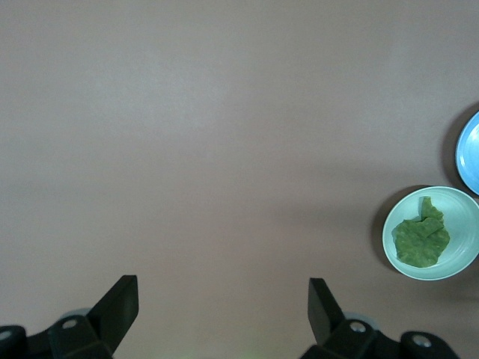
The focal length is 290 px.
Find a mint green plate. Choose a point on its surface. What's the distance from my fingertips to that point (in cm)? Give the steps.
Where the fingertips would meet: at (223, 292), depth ≈ 16.4 cm
Mint green plate: at (459, 209), depth ≈ 58.1 cm
Ahead = object depth - fingertip depth = 58.1 - 16.4 = 41.7 cm
Right of the fingertips ≈ 45.1 cm
Down from the fingertips ≈ -0.9 cm
Straight-line distance = √(ahead² + right² + down²) = √(41.7² + 45.1² + (-0.9)²) = 61.4 cm
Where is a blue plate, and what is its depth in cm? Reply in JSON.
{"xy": [468, 143], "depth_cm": 56.0}
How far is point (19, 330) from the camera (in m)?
0.108
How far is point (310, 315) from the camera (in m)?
0.148
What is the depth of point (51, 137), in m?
0.609
